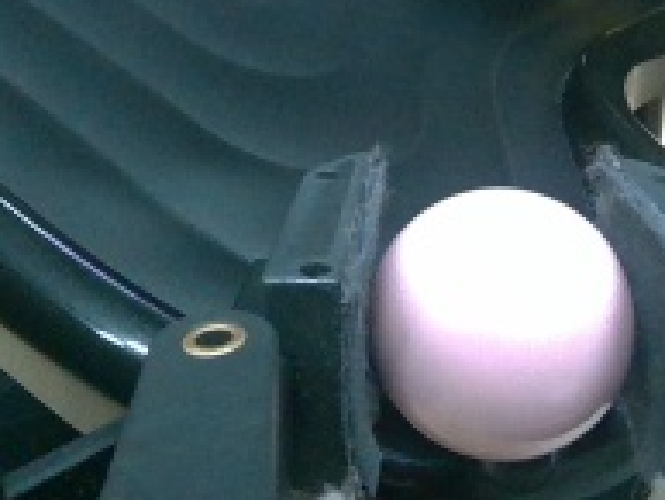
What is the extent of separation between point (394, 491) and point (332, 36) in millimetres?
137

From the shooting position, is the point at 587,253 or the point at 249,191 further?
the point at 249,191

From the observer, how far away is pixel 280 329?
0.08 meters

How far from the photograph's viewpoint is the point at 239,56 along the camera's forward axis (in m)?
0.18

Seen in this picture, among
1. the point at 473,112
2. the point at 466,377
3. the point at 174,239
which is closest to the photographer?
the point at 466,377

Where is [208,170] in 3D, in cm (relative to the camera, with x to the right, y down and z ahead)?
(-2.4, -1.6, 15.2)

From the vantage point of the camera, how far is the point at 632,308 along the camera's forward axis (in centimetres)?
8.7

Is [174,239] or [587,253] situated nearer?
[587,253]

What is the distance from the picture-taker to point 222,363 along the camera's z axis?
7.2cm

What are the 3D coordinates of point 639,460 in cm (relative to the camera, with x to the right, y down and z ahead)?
(3.6, 2.5, 8.7)

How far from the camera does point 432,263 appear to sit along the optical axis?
0.288ft

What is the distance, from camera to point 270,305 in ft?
0.26

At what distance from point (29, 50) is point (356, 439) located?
12.7cm

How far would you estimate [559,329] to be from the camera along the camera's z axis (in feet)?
0.27

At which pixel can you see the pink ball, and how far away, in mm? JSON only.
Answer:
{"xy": [501, 315], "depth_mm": 83}

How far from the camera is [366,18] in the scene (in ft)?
0.67

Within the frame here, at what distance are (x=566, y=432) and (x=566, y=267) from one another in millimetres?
19

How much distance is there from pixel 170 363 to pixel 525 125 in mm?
128
